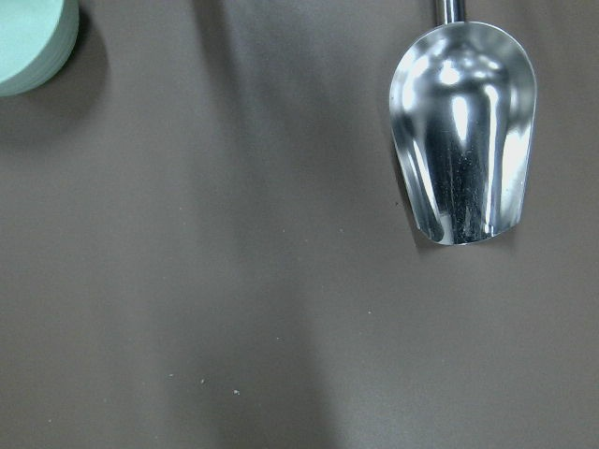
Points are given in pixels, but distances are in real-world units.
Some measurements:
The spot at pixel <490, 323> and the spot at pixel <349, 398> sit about 11.4 centimeters from each other.
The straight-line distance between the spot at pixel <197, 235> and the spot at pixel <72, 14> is 18.7 centimeters.
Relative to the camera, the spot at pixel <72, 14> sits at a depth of 31.9 centimeters.
